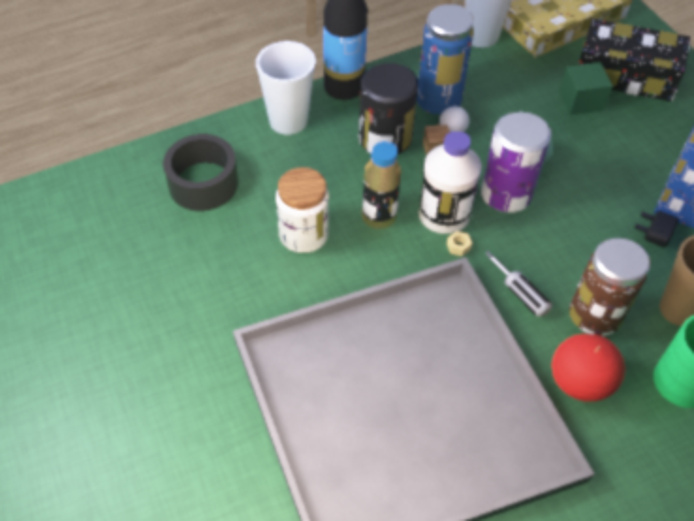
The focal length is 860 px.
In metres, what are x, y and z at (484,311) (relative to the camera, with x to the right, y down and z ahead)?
(0.162, 0.061, 1.048)

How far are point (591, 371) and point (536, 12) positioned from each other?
0.616m

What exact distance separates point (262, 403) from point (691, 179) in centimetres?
57.8

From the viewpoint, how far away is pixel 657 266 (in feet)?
3.602

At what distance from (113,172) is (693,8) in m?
1.989

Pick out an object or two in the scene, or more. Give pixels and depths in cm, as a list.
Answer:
- jar (610, 286): 95.7 cm
- charger (659, 228): 110.7 cm

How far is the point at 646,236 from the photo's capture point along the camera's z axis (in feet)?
3.643

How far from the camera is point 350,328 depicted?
1033 millimetres

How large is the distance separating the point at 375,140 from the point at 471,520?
51.7cm

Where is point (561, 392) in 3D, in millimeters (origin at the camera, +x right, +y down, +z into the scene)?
(238, 148, 995)

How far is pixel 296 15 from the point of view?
2539 millimetres

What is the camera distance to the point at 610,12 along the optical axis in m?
1.331

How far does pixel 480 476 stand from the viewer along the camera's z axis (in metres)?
0.930

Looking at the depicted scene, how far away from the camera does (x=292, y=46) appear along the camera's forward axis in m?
1.168

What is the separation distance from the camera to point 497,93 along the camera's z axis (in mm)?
1270
